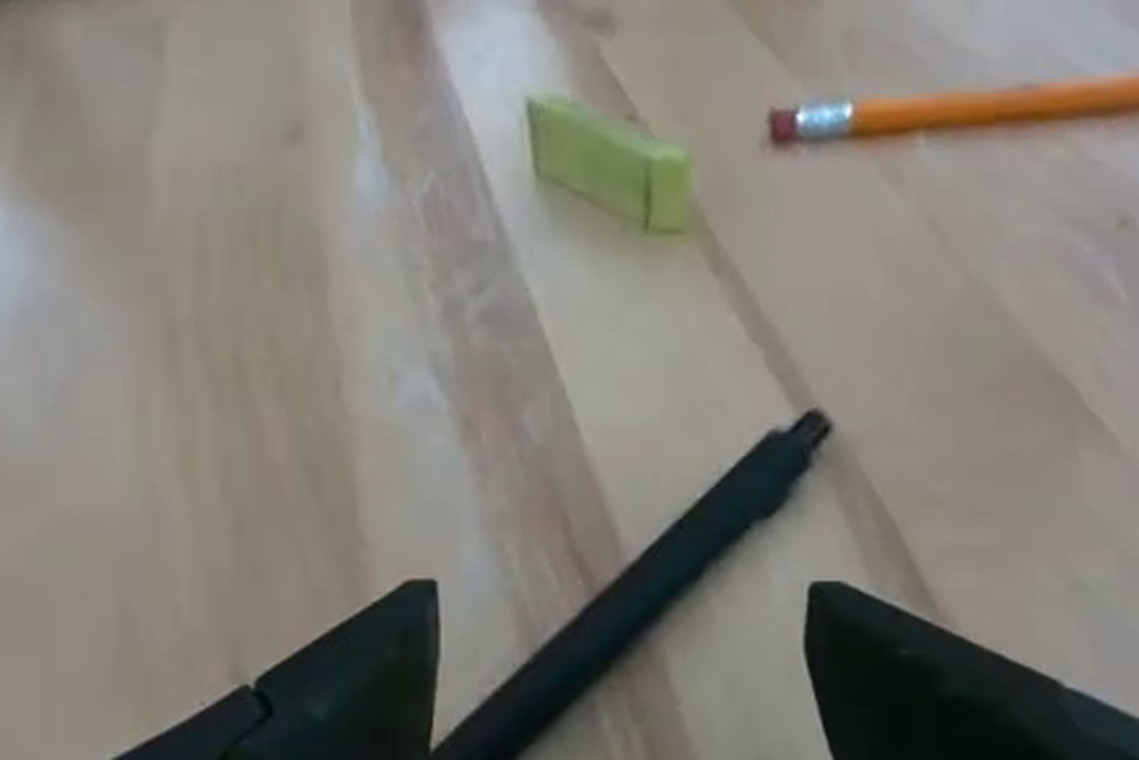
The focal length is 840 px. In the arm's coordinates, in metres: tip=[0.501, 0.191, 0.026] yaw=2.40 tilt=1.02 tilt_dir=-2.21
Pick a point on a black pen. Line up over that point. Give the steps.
Black pen: at (694, 548)
Going straight down, the gripper lands at: (640, 708)
Offset right in the image ≈ 0.012 m
Offset up in the image ≈ 0.024 m
Image right, in the arm's axes = (cos(yaw), sin(yaw)) = (cos(2.40), sin(2.40)) = (-0.737, 0.675)
Image up, in the arm's axes = (-sin(yaw), cos(yaw)) = (-0.675, -0.737)
Move = offset right × image right + offset up × image up = 0.012 × (-0.737, 0.675) + 0.024 × (-0.675, -0.737) = (-0.025, -0.010) m
Goal = tip + move = (0.501, 0.191) + (-0.025, -0.010) = (0.476, 0.181) m
Length of the move = √((-0.025)² + (-0.010)²) = 0.027 m
Lined up already (within 0.02 m)? 0.027 ≥ 0.02, so no
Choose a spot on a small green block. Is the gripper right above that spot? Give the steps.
Small green block: at (613, 156)
Going straight down, the gripper lands at: (640, 708)
Offset right in the image ≈ 0.005 m (measured parallel to the ground, though from here the point appears left of the landing spot)
Offset up in the image ≈ 0.128 m
Image right, in the arm's axes = (cos(yaw), sin(yaw)) = (cos(2.40), sin(2.40)) = (-0.737, 0.675)
Image up, in the arm's axes = (-sin(yaw), cos(yaw)) = (-0.675, -0.737)
Move = offset right × image right + offset up × image up = 0.005 × (-0.737, 0.675) + 0.128 × (-0.675, -0.737) = (-0.090, -0.091) m
Goal = tip + move = (0.501, 0.191) + (-0.090, -0.091) = (0.411, 0.100) m
Length of the move = √((-0.090)² + (-0.091)²) = 0.128 m
Lined up (within 0.02 m)? 0.128 ≥ 0.02, so no
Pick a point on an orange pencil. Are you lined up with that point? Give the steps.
Orange pencil: at (1057, 102)
Going straight down, the gripper lands at: (640, 708)
Offset right in the image ≈ 0.116 m
Offset up in the image ≈ 0.150 m
Image right, in the arm's axes = (cos(yaw), sin(yaw)) = (cos(2.40), sin(2.40)) = (-0.737, 0.675)
Image up, in the arm's axes = (-sin(yaw), cos(yaw)) = (-0.675, -0.737)
Move = offset right × image right + offset up × image up = 0.116 × (-0.737, 0.675) + 0.150 × (-0.675, -0.737) = (-0.187, -0.032) m
Goal = tip + move = (0.501, 0.191) + (-0.187, -0.032) = (0.314, 0.159) m
Length of the move = √((-0.187)² + (-0.032)²) = 0.190 m
Lined up (within 0.02 m)? 0.190 ≥ 0.02, so no
